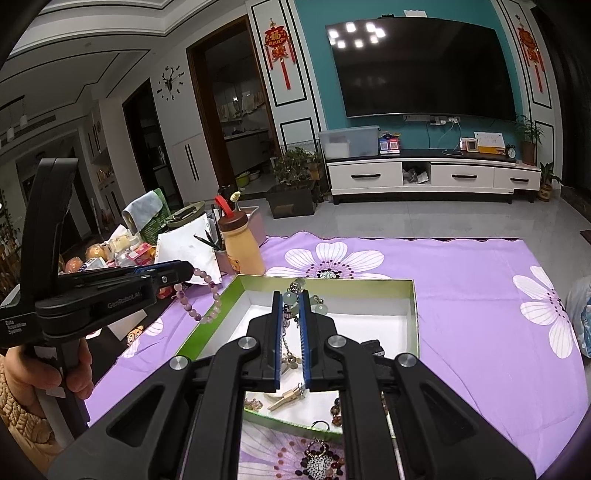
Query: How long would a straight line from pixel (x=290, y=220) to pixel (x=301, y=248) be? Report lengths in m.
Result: 1.318 m.
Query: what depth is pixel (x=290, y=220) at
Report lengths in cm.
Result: 185.3 cm.
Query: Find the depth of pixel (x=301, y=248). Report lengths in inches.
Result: 21.5 in.
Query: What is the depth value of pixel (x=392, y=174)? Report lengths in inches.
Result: 63.0 in.
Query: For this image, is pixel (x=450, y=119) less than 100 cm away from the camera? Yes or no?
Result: No.
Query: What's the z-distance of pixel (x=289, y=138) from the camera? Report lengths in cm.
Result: 204.3 cm.
